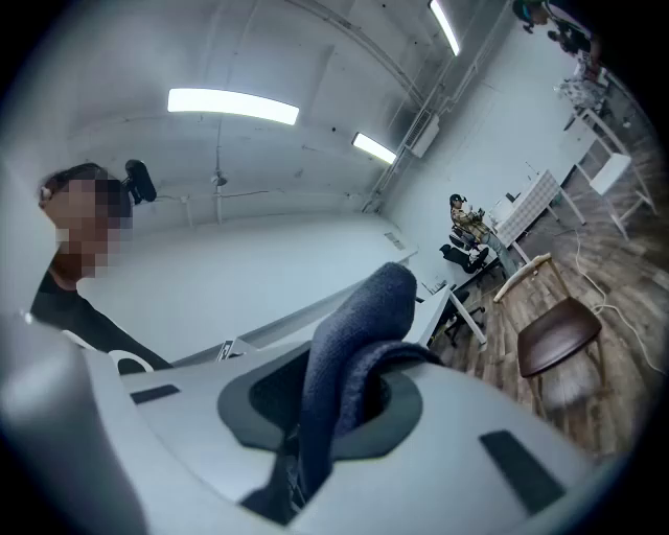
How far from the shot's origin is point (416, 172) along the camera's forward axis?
319.0 centimetres

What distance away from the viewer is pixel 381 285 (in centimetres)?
8.0

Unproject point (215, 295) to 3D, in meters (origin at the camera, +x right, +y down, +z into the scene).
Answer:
(-1.071, 0.271, 1.335)

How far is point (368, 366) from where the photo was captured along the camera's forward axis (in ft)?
0.22

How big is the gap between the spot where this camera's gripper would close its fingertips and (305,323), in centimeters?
166.0

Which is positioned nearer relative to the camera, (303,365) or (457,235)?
(303,365)

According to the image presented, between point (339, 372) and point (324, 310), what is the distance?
1.83m

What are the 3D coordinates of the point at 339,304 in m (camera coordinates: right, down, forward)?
(0.157, 0.478, 1.979)

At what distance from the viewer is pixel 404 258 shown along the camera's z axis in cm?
317.0

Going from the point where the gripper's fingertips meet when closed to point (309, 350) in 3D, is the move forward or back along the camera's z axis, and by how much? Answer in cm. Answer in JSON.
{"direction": "back", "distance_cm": 1.9}

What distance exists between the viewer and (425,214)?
10.878 feet

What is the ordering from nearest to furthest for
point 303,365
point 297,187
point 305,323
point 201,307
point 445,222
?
point 303,365 < point 201,307 < point 305,323 < point 297,187 < point 445,222

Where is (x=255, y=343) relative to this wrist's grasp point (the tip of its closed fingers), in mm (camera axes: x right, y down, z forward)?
(-655, 655, 1209)

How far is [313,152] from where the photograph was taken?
2.14 meters

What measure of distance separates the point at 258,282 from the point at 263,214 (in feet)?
4.26

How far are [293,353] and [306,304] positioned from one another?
1.64 meters

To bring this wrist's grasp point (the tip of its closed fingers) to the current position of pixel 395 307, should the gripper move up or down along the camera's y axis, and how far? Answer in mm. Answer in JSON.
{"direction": "up", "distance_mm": 32}

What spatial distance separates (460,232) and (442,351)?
173.6cm

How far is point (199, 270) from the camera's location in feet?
4.61

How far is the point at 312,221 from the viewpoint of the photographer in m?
2.71

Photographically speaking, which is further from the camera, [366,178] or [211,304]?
[366,178]

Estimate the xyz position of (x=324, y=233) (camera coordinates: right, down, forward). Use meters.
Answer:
(-0.039, -0.563, 2.597)

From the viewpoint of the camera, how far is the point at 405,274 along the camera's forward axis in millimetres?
84

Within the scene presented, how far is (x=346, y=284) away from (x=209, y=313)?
1.58m

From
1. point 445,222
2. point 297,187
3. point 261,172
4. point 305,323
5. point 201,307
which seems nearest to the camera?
point 201,307

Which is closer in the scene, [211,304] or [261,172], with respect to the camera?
[211,304]

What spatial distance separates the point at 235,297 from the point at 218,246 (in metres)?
0.74
